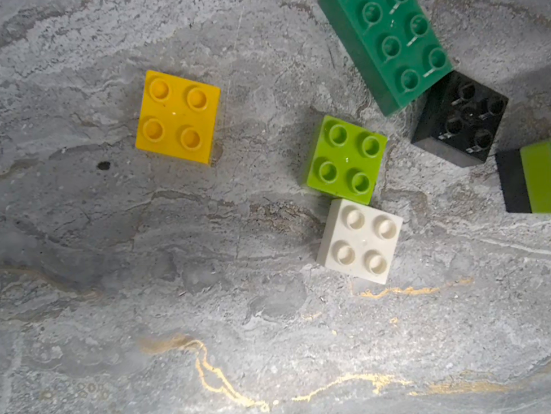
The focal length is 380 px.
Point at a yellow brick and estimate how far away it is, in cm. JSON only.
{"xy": [179, 116], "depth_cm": 16.6}
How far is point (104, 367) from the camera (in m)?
0.190
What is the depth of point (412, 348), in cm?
21.1
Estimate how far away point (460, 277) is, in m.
0.210
